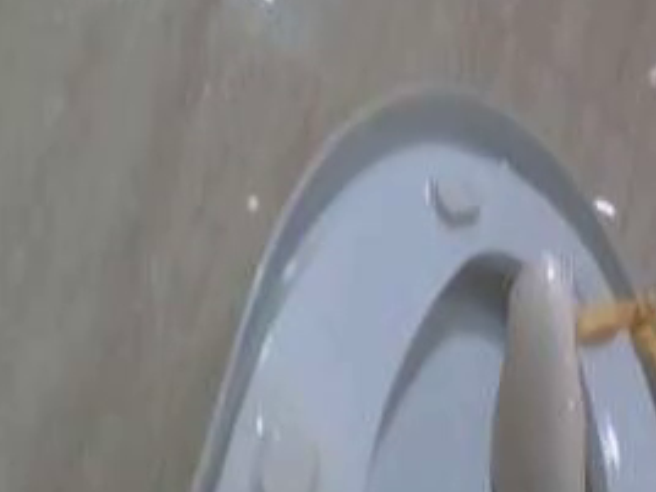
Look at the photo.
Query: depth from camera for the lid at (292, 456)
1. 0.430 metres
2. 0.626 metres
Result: 1
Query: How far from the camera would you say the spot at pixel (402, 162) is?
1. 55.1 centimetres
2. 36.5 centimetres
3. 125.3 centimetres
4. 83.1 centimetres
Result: 1
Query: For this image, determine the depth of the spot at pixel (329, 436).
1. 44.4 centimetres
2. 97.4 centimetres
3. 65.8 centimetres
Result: 1
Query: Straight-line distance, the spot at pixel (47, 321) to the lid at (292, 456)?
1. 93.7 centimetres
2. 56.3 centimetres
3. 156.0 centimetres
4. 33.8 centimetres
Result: 4
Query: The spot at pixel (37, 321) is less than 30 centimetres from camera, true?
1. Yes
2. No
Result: 2
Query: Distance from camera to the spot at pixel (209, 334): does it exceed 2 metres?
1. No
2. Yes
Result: 1
